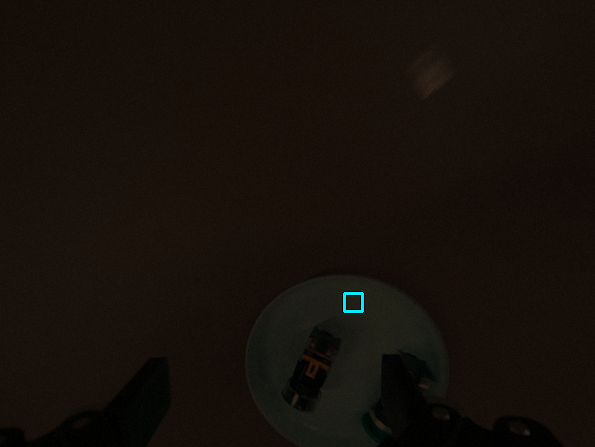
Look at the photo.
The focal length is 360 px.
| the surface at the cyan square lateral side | right |
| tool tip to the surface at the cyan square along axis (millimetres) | 178 |
